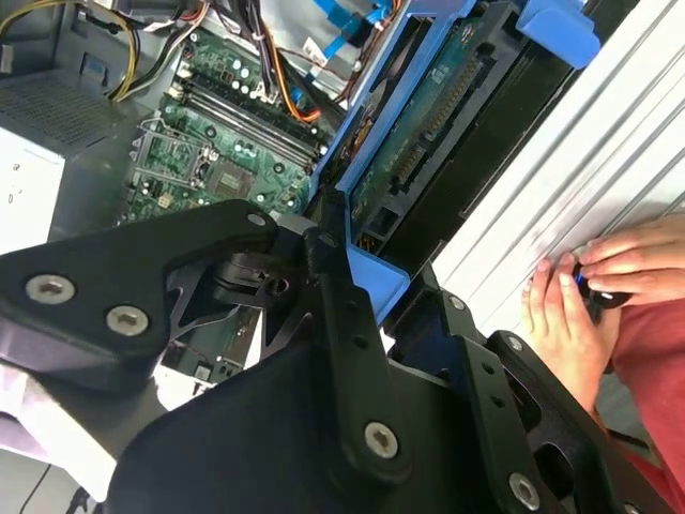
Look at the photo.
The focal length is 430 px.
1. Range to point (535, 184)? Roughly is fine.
46 centimeters
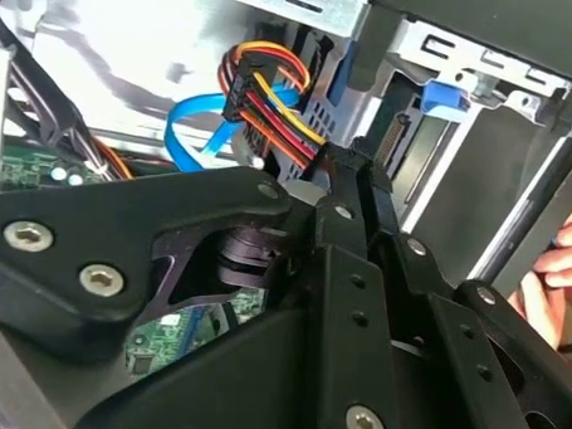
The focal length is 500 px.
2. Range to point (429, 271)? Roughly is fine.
12 centimeters
